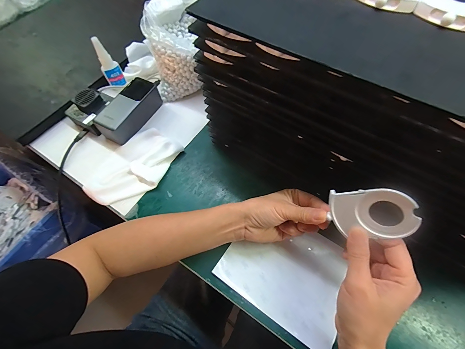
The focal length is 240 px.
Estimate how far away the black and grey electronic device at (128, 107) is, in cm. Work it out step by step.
Edge pixels: (104, 136), (157, 82)
Real span ~ 14.7 cm
Span in pixels = sqrt((157 - 104)**2 + (136 - 82)**2) = 76 px
Distance = focal length * real span / span in pixels = 240 * 14.7 / 76 = 46.4 cm
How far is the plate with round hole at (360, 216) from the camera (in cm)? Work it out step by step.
Edge pixels: (327, 218), (421, 218)
Real span ~ 9.6 cm
Span in pixels = 421 - 327 = 94 px
Distance = focal length * real span / span in pixels = 240 * 9.6 / 94 = 24.5 cm
